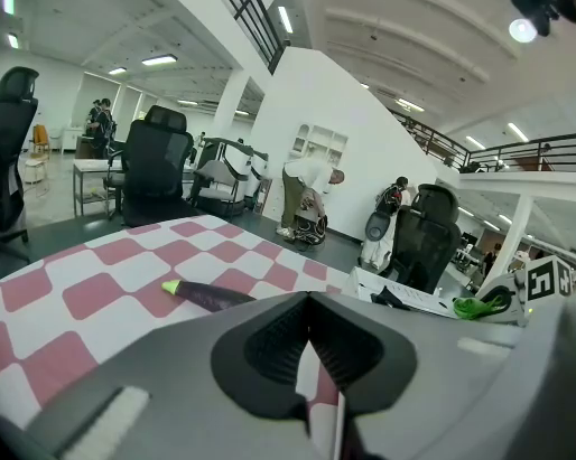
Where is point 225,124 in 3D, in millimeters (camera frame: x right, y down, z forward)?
(-1086, -1728, 2461)

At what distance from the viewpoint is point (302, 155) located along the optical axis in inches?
115.63

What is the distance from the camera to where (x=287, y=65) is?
2.640m

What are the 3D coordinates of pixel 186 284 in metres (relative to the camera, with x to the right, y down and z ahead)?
(-0.143, 0.079, 0.222)

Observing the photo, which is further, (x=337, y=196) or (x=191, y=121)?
(x=191, y=121)

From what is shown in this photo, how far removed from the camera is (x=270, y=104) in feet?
9.672

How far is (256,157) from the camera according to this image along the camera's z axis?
8.968 ft

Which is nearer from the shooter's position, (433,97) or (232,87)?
(232,87)

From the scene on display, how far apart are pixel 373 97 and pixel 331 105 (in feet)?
2.884

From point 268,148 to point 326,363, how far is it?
3.509 meters

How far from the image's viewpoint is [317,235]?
8.046 feet

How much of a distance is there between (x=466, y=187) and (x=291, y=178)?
5190 mm

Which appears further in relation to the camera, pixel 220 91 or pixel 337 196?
pixel 220 91

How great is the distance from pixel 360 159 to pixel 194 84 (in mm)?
5206

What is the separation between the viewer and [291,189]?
7.523ft

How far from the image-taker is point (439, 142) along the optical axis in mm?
3531

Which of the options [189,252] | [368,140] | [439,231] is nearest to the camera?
[189,252]

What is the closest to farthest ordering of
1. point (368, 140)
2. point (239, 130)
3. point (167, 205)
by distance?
point (167, 205) → point (368, 140) → point (239, 130)

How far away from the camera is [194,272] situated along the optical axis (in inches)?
11.24

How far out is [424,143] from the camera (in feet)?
12.111

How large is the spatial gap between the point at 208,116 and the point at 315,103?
496.0 centimetres

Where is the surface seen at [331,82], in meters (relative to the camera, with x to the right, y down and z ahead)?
(0.777, -2.907, 2.515)
